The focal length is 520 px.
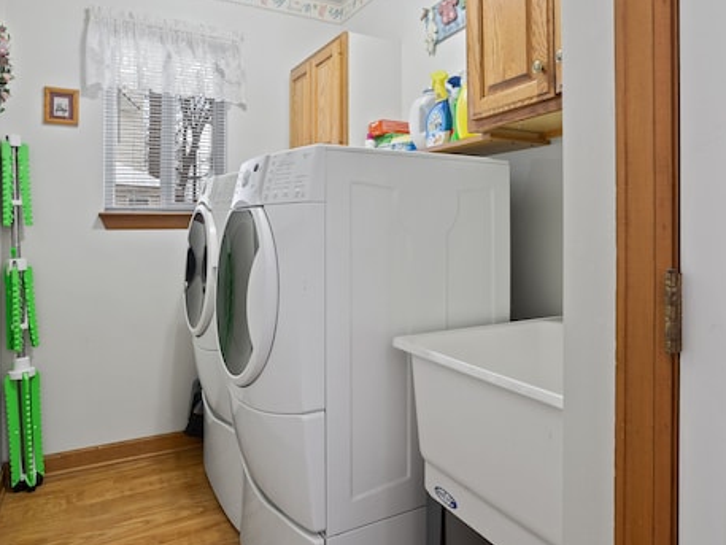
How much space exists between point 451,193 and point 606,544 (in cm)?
109

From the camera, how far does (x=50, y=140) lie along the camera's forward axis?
2.58 m

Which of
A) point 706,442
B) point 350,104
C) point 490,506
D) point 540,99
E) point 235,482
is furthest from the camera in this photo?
point 350,104

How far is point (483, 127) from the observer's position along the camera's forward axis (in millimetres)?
1659

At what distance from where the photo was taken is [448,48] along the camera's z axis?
228 centimetres

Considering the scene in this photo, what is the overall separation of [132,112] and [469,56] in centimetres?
191

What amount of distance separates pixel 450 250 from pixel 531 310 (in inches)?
21.4

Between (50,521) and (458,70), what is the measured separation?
2.54 m

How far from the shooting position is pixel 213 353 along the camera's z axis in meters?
2.14

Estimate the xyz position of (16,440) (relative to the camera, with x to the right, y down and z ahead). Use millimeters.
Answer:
(-1577, 764, 2419)

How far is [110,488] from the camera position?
97.8 inches

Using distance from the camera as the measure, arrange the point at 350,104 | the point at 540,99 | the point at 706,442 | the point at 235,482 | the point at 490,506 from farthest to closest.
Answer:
the point at 350,104 → the point at 235,482 → the point at 540,99 → the point at 490,506 → the point at 706,442

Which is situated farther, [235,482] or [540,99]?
[235,482]

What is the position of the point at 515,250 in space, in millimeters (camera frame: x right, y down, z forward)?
(592, -88, 2031)

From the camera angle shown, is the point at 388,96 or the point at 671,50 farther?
the point at 388,96

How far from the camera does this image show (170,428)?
290 centimetres

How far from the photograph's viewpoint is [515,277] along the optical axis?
6.65ft

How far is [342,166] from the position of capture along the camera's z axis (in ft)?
4.60

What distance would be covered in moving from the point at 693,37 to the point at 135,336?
2796 mm

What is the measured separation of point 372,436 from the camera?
1.49 meters

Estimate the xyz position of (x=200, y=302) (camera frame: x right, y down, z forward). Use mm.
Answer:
(-685, 126, 2223)

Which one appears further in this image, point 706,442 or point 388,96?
point 388,96

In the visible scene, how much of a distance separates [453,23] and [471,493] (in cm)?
187
